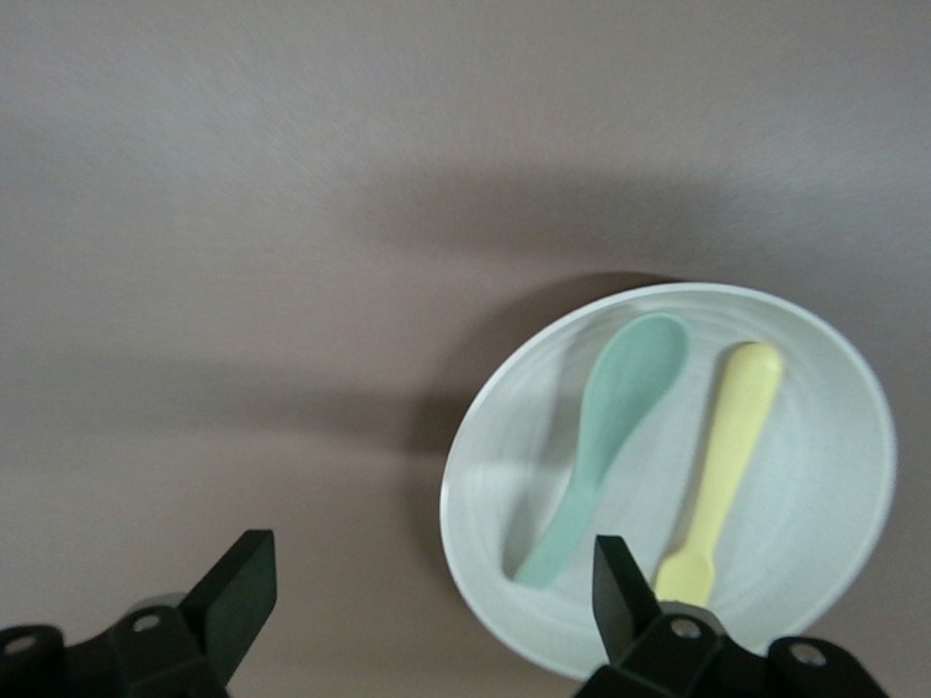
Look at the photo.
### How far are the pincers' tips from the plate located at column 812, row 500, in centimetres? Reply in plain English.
The plate located at column 812, row 500 sits 20.8 cm from the gripper's fingertips.

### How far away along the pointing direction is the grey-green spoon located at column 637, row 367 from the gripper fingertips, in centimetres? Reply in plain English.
The approach depth from the fingertips to the grey-green spoon located at column 637, row 367 is about 7.8 cm.

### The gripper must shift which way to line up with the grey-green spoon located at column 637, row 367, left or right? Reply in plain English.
In the photo, the grey-green spoon located at column 637, row 367 is found to the right of the gripper.

